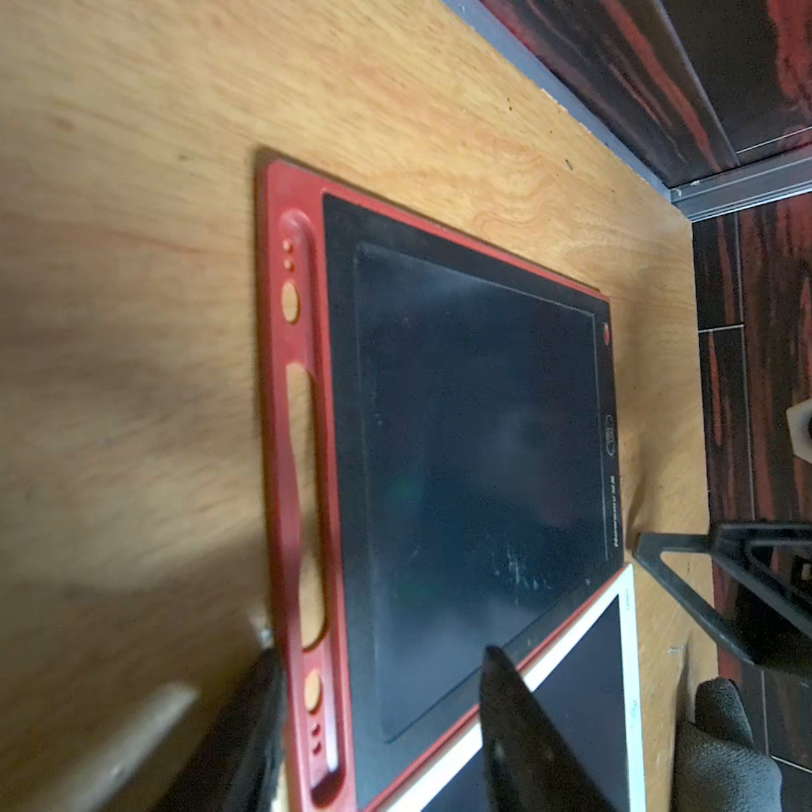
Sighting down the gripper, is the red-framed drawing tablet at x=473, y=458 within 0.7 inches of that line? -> No
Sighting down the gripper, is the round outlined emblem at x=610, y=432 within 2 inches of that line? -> No
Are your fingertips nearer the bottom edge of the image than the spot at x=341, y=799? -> No
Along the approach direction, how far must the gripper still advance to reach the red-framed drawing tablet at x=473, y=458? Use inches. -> 2.5 inches
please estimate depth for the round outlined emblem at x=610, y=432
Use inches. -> 9.9 inches
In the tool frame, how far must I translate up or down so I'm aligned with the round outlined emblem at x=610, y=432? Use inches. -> Down 1.4 inches
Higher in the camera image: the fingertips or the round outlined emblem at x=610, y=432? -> The round outlined emblem at x=610, y=432
